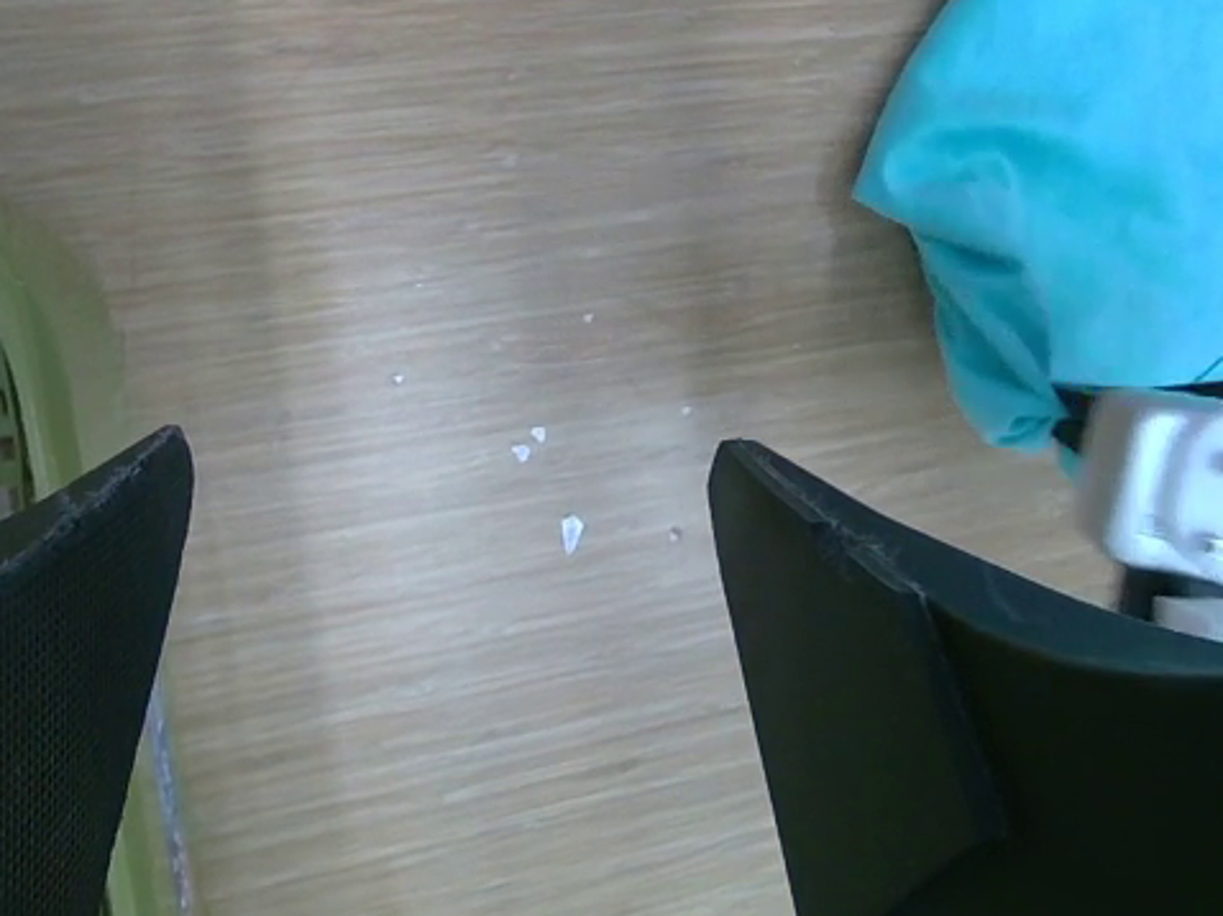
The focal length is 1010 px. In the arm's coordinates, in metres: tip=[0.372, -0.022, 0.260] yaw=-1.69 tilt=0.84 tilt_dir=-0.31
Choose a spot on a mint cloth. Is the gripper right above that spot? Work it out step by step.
Mint cloth: pixel (1083, 152)
Spot straight below the gripper: (330, 342)
Gap right in the image ≈ 0.320 m
Gap up in the image ≈ 0.080 m
Image right, in the arm's axes = (cos(yaw), sin(yaw)) = (cos(-1.69), sin(-1.69)) = (-0.119, -0.993)
Image up, in the arm's axes = (-sin(yaw), cos(yaw)) = (0.993, -0.119)
Move = gap right * image right + gap up * image up = 0.320 * (-0.119, -0.993) + 0.080 * (0.993, -0.119) = (0.041, -0.327) m
Goal = tip + move = (0.372, -0.022) + (0.041, -0.327) = (0.413, -0.349) m
Distance to move = sqrt(0.041^2 + (-0.327)^2) = 0.330 m
Lined up (within 0.02 m)? 0.330 >= 0.02, so no
